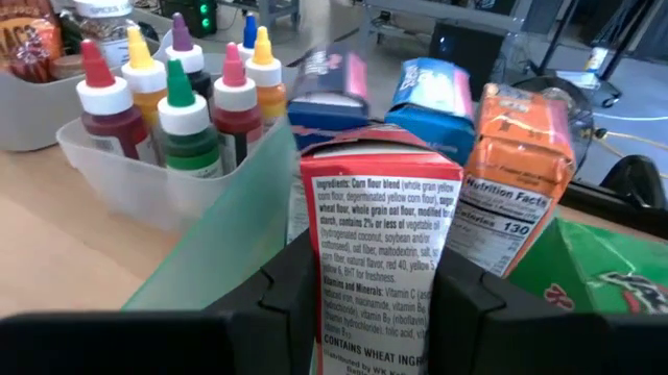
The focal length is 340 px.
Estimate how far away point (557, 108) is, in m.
0.165
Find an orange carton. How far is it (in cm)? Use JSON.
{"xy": [518, 173], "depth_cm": 14.0}
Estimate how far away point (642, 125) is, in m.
2.376
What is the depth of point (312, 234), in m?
0.085
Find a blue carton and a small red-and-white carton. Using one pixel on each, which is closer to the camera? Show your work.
Blue carton: at (432, 104), depth ≈ 15.5 cm
Small red-and-white carton: at (381, 182), depth ≈ 7.7 cm
Comparison: 7.7 < 15.5
Answer: small red-and-white carton
